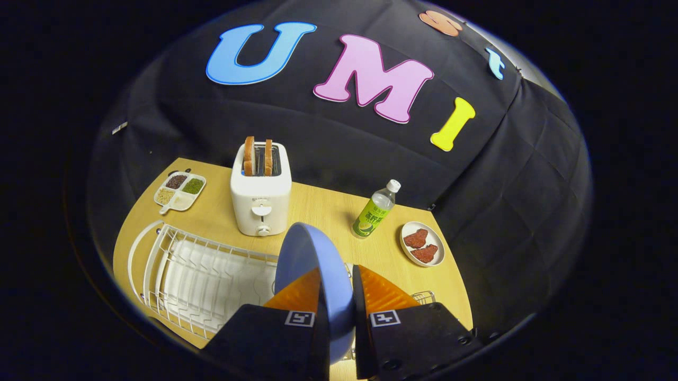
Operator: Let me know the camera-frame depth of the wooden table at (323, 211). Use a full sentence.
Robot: The wooden table at (323, 211) appears at a camera distance of 20.6 in.
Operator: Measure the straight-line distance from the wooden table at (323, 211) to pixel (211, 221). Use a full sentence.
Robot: Taking depth into account, the wooden table at (323, 211) and pixel (211, 221) are 12.8 in apart.
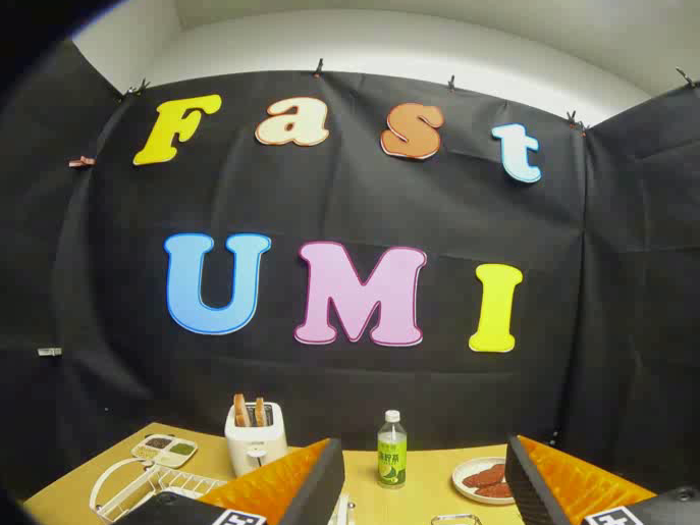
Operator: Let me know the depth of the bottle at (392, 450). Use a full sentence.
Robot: The bottle at (392, 450) appears at a camera distance of 21.4 in.
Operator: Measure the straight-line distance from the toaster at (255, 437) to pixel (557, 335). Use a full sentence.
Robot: Taking depth into account, the toaster at (255, 437) and pixel (557, 335) are 37.7 in apart.
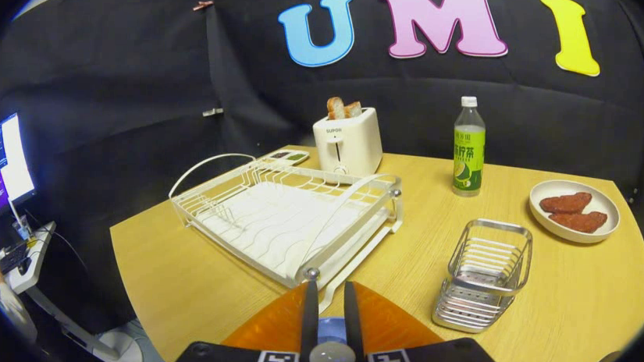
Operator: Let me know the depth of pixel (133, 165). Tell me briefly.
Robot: Pixel (133, 165) appears at a camera distance of 32.5 in.
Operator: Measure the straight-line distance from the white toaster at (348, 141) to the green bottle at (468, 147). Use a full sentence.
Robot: Taking depth into account, the white toaster at (348, 141) and the green bottle at (468, 147) are 9.6 in apart.
